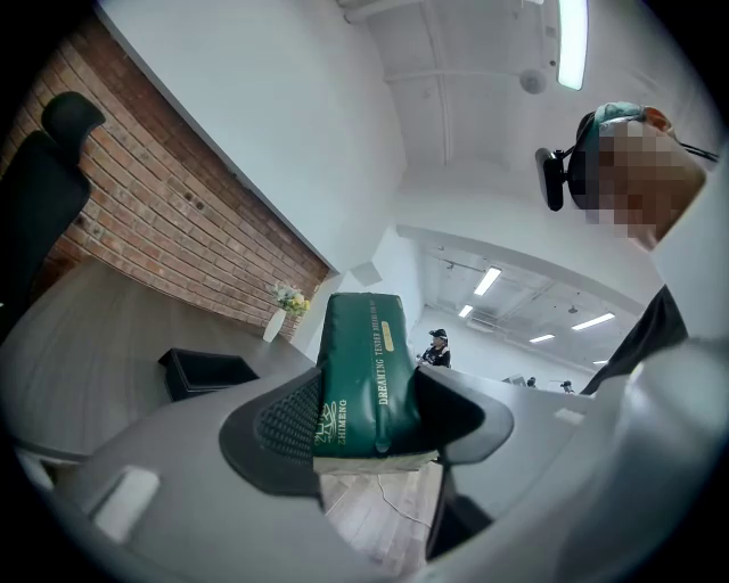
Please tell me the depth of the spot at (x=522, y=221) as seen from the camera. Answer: roughly 117cm
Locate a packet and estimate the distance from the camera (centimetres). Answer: (x=362, y=377), 10cm
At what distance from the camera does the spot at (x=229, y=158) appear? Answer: roughly 51cm
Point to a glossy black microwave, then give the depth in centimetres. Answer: can't see any glossy black microwave
